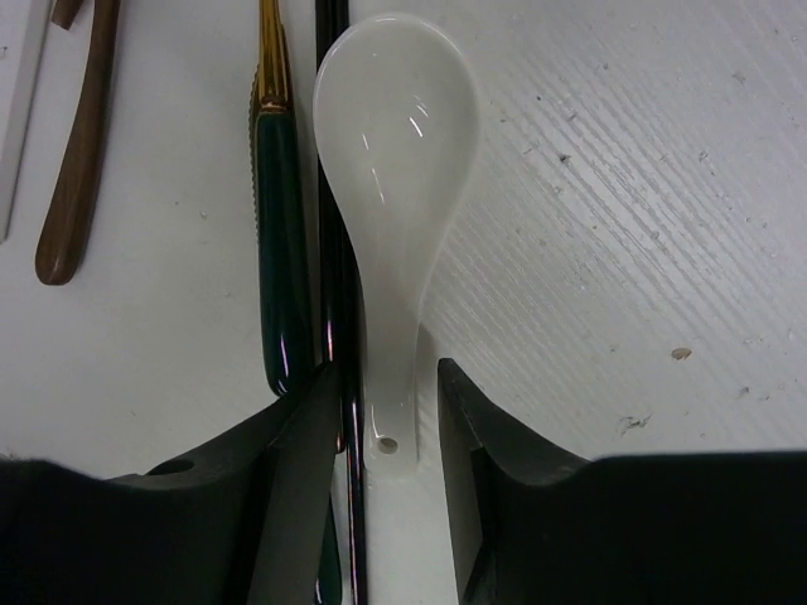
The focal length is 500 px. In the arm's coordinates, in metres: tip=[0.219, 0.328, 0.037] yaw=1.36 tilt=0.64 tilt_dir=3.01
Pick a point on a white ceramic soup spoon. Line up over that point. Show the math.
White ceramic soup spoon: at (394, 151)
Where the gripper would land: (391, 360)
Gap right in the picture ≈ 0.002 m
Gap up in the picture ≈ 0.062 m
Picture right, in the arm's axes = (cos(yaw), sin(yaw)) = (cos(1.36), sin(1.36)) = (0.209, 0.978)
Picture up, in the arm's axes = (-sin(yaw), cos(yaw)) = (-0.978, 0.209)
Move = gap right · picture right + gap up · picture up = 0.002 · (0.209, 0.978) + 0.062 · (-0.978, 0.209) = (-0.060, 0.015) m
New position = tip + move = (0.219, 0.328) + (-0.060, 0.015) = (0.159, 0.343) m
Length of the move = √((-0.060)² + 0.015²) = 0.062 m
Already lined up (within 0.02 m)? 0.062 ≥ 0.02, so no
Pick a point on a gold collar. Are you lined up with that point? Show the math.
Gold collar: at (272, 78)
Where the gripper would land: (391, 360)
Gap right in the picture ≈ -0.030 m
Gap up in the picture ≈ 0.082 m
Picture right, in the arm's axes = (cos(yaw), sin(yaw)) = (cos(1.36), sin(1.36)) = (0.209, 0.978)
Picture up, in the arm's axes = (-sin(yaw), cos(yaw)) = (-0.978, 0.209)
Move = gap right · picture right + gap up · picture up = -0.030 · (0.209, 0.978) + 0.082 · (-0.978, 0.209) = (-0.086, -0.012) m
New position = tip + move = (0.219, 0.328) + (-0.086, -0.012) = (0.133, 0.316) m
Length of the move = √((-0.086)² + (-0.012)²) = 0.087 m
Lined up (within 0.02 m)? 0.087 ≥ 0.02, so no
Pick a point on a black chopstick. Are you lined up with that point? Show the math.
Black chopstick: at (330, 189)
Where the gripper would land: (391, 360)
Gap right in the picture ≈ -0.016 m
Gap up in the picture ≈ 0.053 m
Picture right, in the arm's axes = (cos(yaw), sin(yaw)) = (cos(1.36), sin(1.36)) = (0.209, 0.978)
Picture up, in the arm's axes = (-sin(yaw), cos(yaw)) = (-0.978, 0.209)
Move = gap right · picture right + gap up · picture up = -0.016 · (0.209, 0.978) + 0.053 · (-0.978, 0.209) = (-0.055, -0.005) m
New position = tip + move = (0.219, 0.328) + (-0.055, -0.005) = (0.164, 0.323) m
Length of the move = √((-0.055)² + (-0.005)²) = 0.055 m
Lined up (within 0.02 m)? 0.055 ≥ 0.02, so no
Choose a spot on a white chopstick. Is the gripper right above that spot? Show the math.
White chopstick: at (19, 126)
Where the gripper would land: (391, 360)
Gap right in the picture ≈ -0.111 m
Gap up in the picture ≈ 0.072 m
Picture right, in the arm's axes = (cos(yaw), sin(yaw)) = (cos(1.36), sin(1.36)) = (0.209, 0.978)
Picture up, in the arm's axes = (-sin(yaw), cos(yaw)) = (-0.978, 0.209)
Move = gap right · picture right + gap up · picture up = -0.111 · (0.209, 0.978) + 0.072 · (-0.978, 0.209) = (-0.094, -0.094) m
New position = tip + move = (0.219, 0.328) + (-0.094, -0.094) = (0.125, 0.234) m
Length of the move = √((-0.094)² + (-0.094)²) = 0.133 m
Lined up (within 0.02 m)? 0.133 ≥ 0.02, so no
